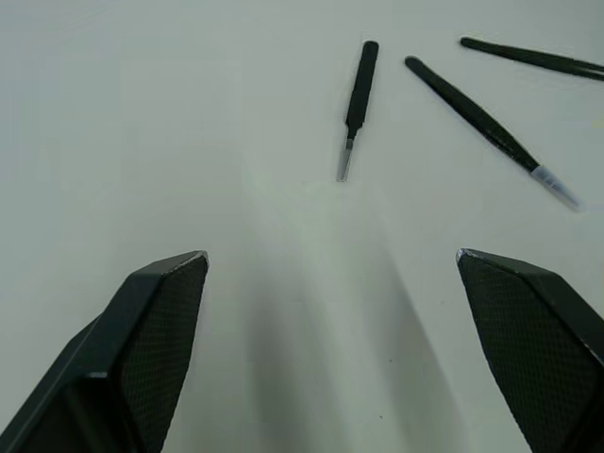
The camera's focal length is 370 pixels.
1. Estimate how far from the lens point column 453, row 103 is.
Close to 19 cm.
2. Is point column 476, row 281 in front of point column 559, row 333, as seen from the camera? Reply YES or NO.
NO.
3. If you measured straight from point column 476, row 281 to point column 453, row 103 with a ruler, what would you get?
Around 13 cm, point to point.
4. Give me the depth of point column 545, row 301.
Estimated at 7 cm.
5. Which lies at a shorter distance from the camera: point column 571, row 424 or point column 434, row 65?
That's point column 571, row 424.
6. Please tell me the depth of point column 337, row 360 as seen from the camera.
12 cm, roughly.
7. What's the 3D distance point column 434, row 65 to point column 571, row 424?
Roughly 19 cm in a straight line.
